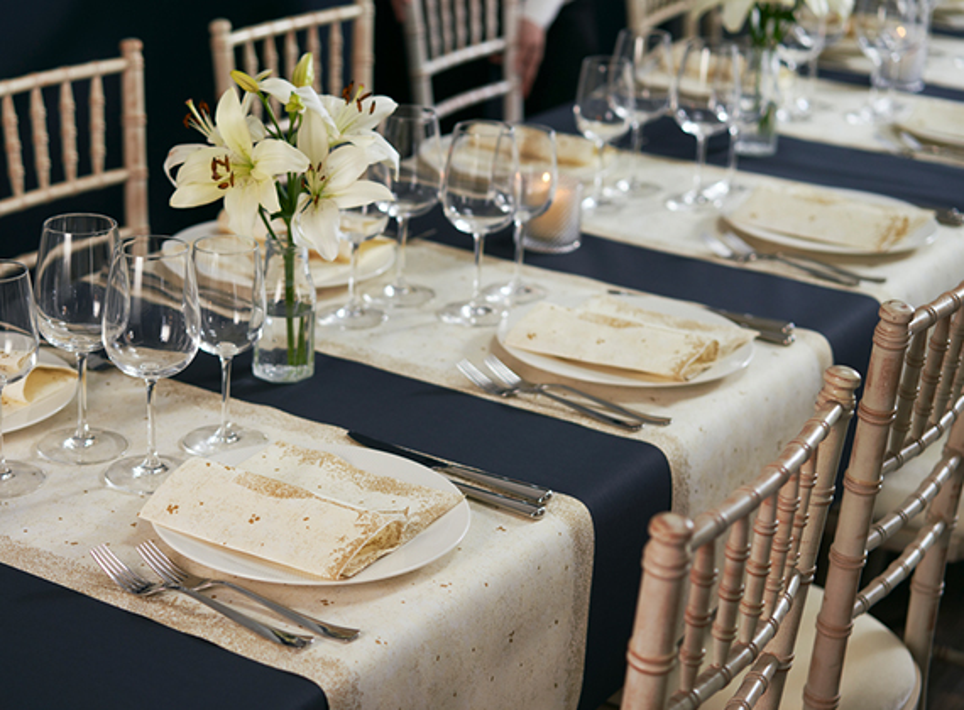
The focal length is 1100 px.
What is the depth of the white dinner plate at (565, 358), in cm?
125.1
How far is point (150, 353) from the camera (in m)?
0.962
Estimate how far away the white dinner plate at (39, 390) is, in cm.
109.7
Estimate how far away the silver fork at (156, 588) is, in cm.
84.6
